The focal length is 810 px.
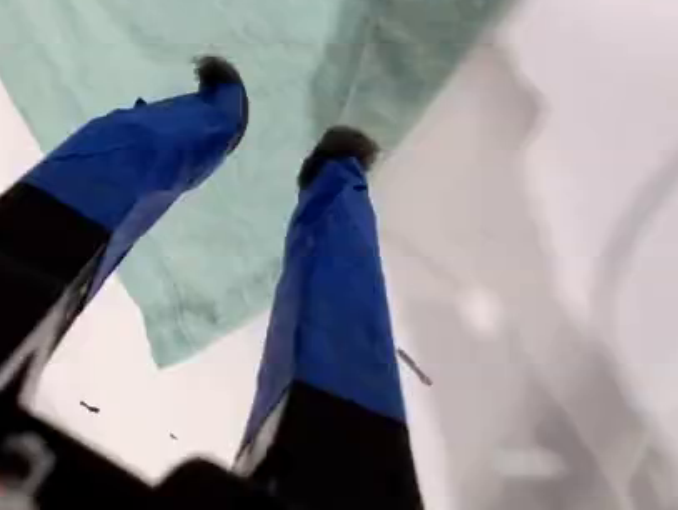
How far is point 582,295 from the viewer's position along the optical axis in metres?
0.258

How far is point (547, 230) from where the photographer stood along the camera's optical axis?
0.258 metres

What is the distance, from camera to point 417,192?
273 millimetres

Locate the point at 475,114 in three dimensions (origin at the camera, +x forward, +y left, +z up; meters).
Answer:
(0.258, -0.043, 0.045)

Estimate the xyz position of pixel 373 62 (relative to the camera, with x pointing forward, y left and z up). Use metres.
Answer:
(0.264, -0.011, 0.063)

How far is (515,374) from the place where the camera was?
0.898ft

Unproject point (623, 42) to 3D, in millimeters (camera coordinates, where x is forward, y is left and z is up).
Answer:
(235, -81, 61)

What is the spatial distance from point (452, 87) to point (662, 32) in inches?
2.43

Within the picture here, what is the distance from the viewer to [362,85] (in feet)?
0.880

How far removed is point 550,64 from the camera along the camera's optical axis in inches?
9.63

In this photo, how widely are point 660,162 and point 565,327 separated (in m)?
0.059

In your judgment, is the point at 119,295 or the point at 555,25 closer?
the point at 555,25

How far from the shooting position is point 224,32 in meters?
0.284

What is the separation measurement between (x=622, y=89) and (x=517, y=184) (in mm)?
41

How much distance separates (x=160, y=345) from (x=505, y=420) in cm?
14.2

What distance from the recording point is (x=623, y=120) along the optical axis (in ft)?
0.787

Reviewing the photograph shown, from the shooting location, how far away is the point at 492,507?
0.951 feet

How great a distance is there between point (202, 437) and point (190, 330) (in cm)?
4.6

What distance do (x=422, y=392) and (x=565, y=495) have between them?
5.6cm
